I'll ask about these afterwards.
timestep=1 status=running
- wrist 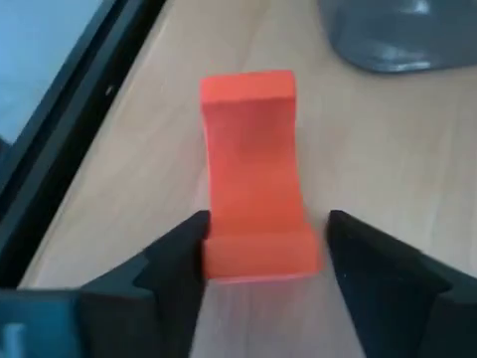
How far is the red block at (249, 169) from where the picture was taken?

Along the camera's viewing axis, the red block at (249, 169) is 0.093m out.

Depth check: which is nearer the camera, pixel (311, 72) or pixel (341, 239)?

Of pixel (311, 72) and pixel (341, 239), the camera is closer to pixel (341, 239).

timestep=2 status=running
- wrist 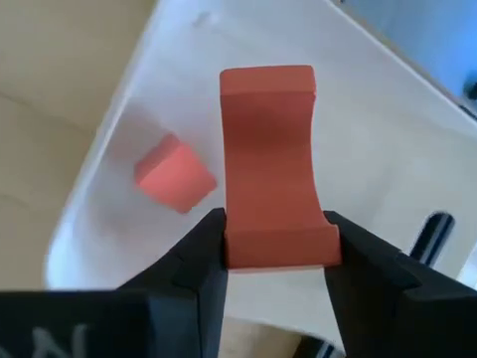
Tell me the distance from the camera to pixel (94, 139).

Seen from the camera, pixel (94, 139) lies at a depth of 0.172m.

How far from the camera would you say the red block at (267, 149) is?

The red block at (267, 149) has a depth from the camera of 0.095m.

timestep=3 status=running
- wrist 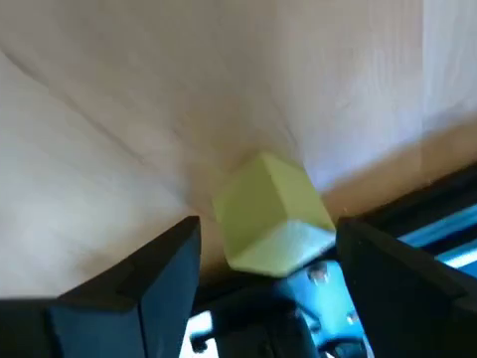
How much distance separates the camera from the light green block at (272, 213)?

The light green block at (272, 213) sits 0.101m from the camera.

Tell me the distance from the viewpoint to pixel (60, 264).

The image puts pixel (60, 264) at a depth of 0.130m.

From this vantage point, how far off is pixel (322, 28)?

The distance from the camera to pixel (322, 28) comes out to 0.082m.

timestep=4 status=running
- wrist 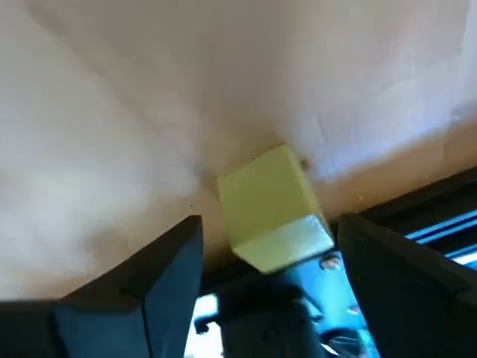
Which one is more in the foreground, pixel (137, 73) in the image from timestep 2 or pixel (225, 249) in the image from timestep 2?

Comparing pixel (137, 73) in the image from timestep 2 with pixel (225, 249) in the image from timestep 2, the nearer to the camera is pixel (225, 249) in the image from timestep 2.

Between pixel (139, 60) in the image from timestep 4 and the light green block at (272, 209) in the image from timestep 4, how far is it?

A string stretched from the light green block at (272, 209) in the image from timestep 4 to pixel (139, 60) in the image from timestep 4 would measure 0.057m.

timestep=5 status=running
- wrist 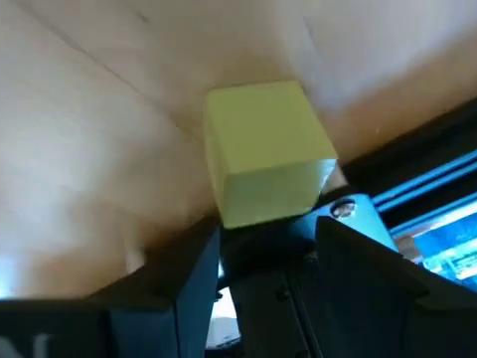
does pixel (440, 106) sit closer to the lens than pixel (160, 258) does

no

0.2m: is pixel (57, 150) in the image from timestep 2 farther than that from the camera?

no

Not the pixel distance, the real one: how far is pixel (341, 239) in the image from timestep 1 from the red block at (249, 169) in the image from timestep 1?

Going straight from pixel (341, 239) in the image from timestep 1 to the red block at (249, 169) in the image from timestep 1 covers 0.034m.

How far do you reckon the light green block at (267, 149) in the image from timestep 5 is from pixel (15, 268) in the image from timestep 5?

Straight-line distance, the light green block at (267, 149) in the image from timestep 5 to pixel (15, 268) in the image from timestep 5: 0.134m.

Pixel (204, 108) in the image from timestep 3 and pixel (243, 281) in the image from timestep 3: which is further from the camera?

From the camera's viewpoint, the farther of pixel (204, 108) in the image from timestep 3 and pixel (243, 281) in the image from timestep 3 is pixel (243, 281) in the image from timestep 3.

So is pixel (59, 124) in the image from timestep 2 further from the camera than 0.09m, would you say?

yes

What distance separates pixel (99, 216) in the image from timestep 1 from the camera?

The z-distance from the camera to pixel (99, 216) in the image from timestep 1 is 0.108m.

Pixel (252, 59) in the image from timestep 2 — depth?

The range from the camera to pixel (252, 59) in the image from timestep 2 is 0.189m.

